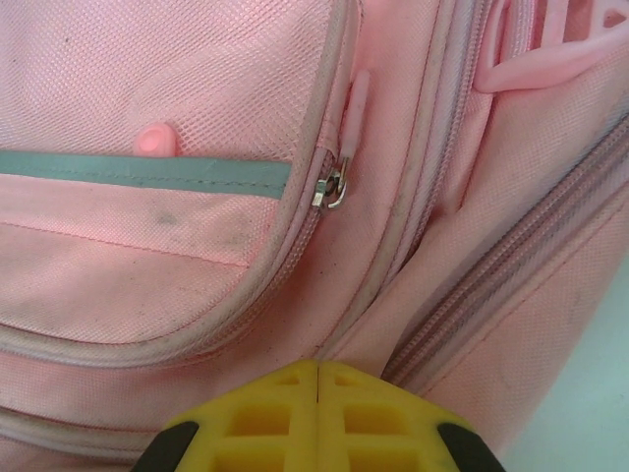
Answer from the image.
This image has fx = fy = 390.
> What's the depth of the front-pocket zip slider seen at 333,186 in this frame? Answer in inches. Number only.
3.9
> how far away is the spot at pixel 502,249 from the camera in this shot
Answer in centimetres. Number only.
9.3
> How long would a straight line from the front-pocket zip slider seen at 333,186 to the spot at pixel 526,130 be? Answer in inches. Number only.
1.9
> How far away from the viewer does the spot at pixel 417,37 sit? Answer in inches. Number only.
3.8
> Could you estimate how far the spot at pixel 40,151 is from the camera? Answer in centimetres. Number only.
13.3
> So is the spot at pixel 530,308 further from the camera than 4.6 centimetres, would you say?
Yes
